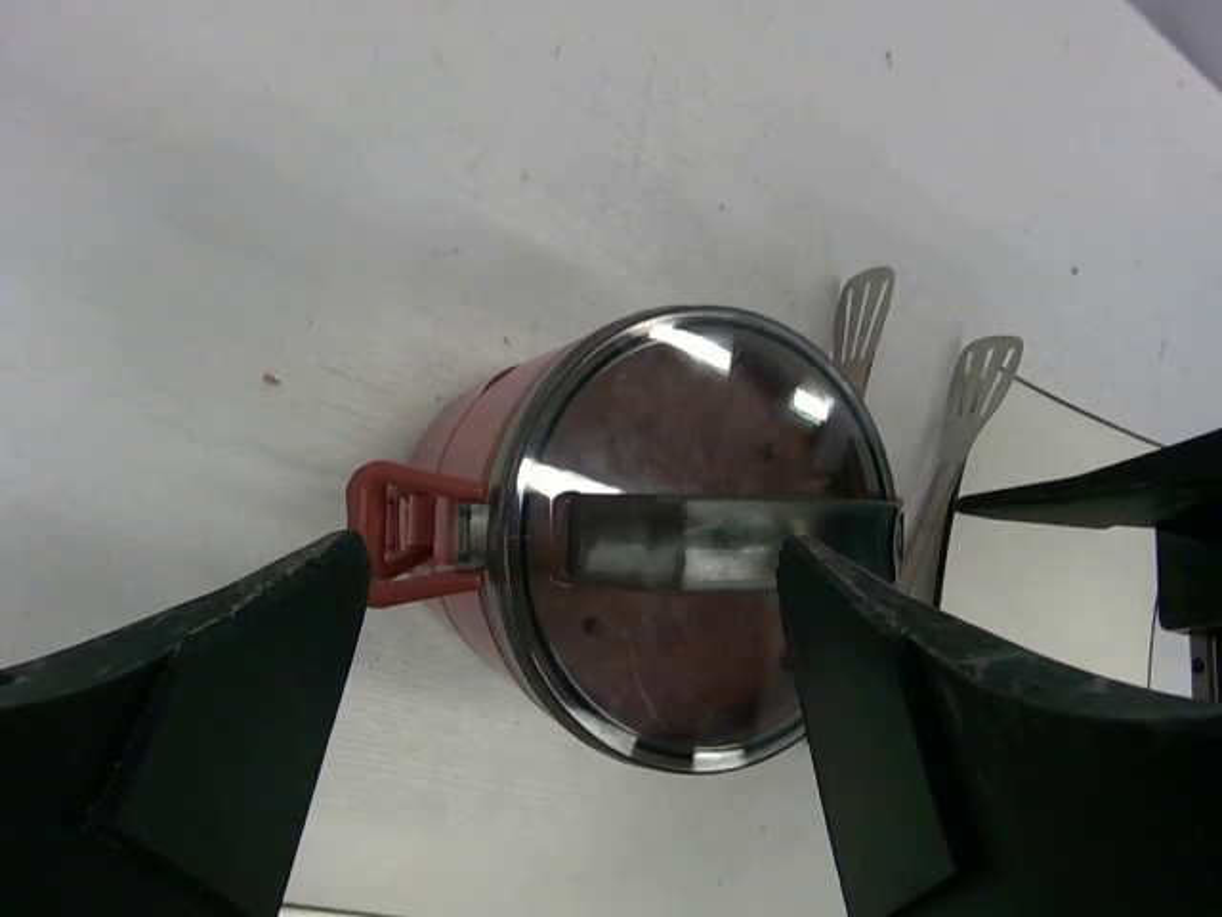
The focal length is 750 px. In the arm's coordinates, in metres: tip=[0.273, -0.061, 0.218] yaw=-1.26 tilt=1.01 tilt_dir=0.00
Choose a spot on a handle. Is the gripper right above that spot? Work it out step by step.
Handle: pixel (405, 539)
Spot straight below the gripper: (485, 538)
Error right in the image ≈ -0.015 m
Error up in the image ≈ -0.001 m
Image right, in the arm's axes = (cos(yaw), sin(yaw)) = (cos(-1.26), sin(-1.26)) = (0.306, -0.952)
Image up, in the arm's axes = (-sin(yaw), cos(yaw)) = (0.952, 0.306)
Move = error right × image right + error up × image up = -0.015 × (0.306, -0.952) + (-0.001) × (0.952, 0.306) = (-0.006, 0.014) m
New position = tip + move = (0.273, -0.061) + (-0.006, 0.014) = (0.267, -0.047) m
Length of the move = √((-0.006)² + 0.014²) = 0.015 m
Lined up (within 0.02 m)? 0.015 < 0.02, so yes
